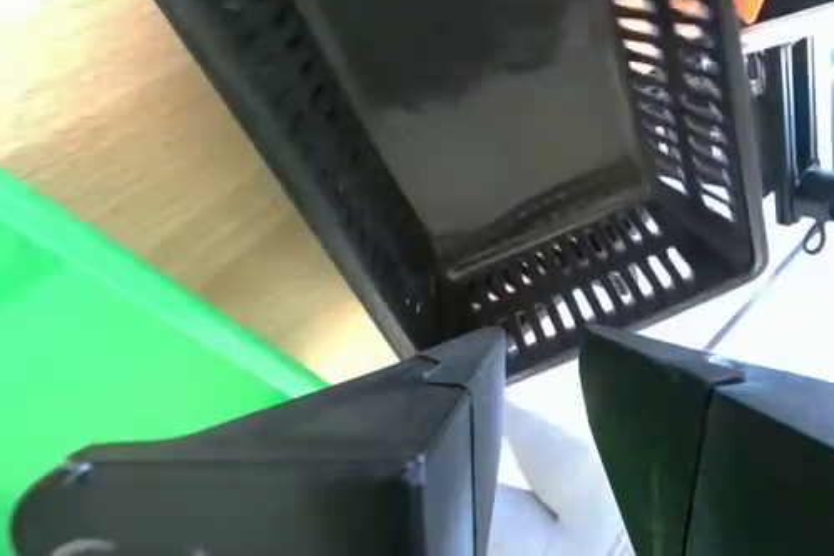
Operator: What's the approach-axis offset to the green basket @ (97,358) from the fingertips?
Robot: approximately 6.4 centimeters
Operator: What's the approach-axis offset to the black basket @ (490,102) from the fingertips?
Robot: approximately 13.8 centimeters
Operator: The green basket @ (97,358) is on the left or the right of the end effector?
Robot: left
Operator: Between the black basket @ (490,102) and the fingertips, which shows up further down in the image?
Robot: the fingertips
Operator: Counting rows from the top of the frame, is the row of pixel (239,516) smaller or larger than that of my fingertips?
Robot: larger
